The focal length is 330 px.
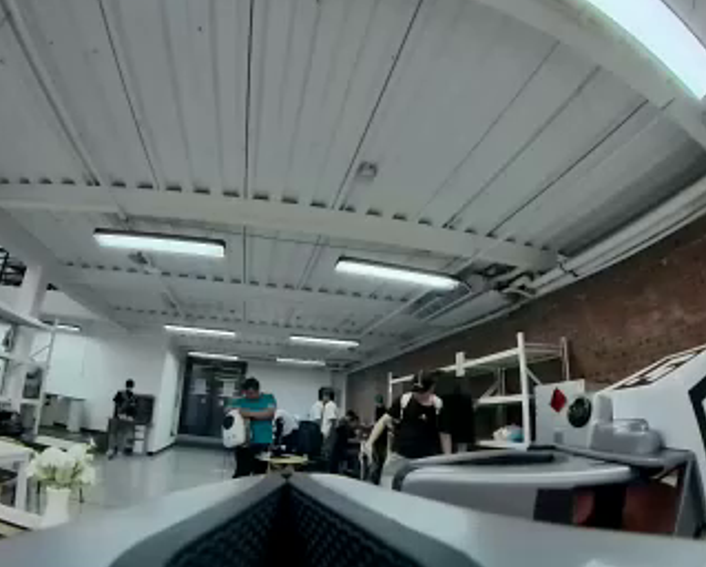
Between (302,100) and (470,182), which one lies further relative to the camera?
(470,182)

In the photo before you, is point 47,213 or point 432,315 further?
point 432,315

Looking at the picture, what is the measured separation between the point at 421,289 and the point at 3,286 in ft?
26.822

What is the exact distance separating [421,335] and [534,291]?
2.487 m

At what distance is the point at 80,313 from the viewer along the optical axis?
4618mm

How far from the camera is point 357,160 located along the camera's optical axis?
7.808ft

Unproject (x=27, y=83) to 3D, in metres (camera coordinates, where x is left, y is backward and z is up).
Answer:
(1.924, -1.321, 1.330)

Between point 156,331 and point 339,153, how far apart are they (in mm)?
4572

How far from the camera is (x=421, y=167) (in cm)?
245.2

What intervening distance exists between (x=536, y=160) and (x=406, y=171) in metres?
0.975

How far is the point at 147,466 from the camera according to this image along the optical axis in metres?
4.087

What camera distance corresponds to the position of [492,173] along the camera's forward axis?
2.511 m

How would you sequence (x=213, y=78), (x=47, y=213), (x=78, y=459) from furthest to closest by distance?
(x=47, y=213), (x=213, y=78), (x=78, y=459)

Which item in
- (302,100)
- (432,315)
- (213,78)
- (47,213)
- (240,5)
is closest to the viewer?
(240,5)

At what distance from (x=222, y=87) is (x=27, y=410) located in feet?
15.936

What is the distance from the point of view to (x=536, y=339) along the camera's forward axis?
378.3 centimetres

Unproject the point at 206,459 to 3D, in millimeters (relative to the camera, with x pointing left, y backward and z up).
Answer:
(2476, -4960, -3083)

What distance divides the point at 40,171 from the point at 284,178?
2135 millimetres

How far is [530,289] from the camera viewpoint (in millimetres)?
3594

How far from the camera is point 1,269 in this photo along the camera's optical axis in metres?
4.908

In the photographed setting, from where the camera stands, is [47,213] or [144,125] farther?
[47,213]

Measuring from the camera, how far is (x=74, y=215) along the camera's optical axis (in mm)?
2725

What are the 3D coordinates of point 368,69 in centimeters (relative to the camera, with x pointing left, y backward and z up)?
(-11.7, -170.6, 117.0)
